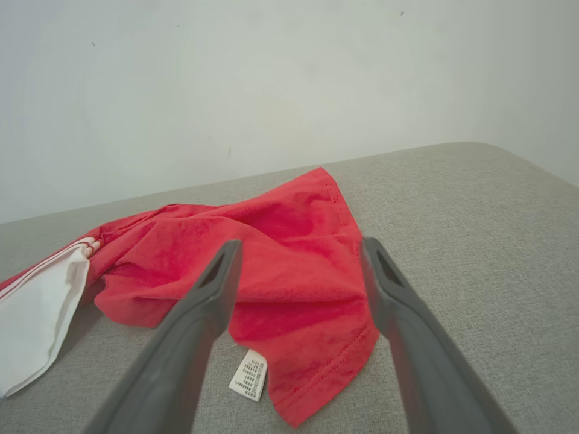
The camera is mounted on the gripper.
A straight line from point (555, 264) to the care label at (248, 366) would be 0.262 metres long.
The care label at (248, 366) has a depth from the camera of 0.201 metres.
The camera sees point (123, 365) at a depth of 0.225 metres.
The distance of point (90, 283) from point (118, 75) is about 0.510 metres.
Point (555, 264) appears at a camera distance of 0.225 metres.
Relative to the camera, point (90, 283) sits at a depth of 0.262 metres.
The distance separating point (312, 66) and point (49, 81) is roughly 0.519 metres.
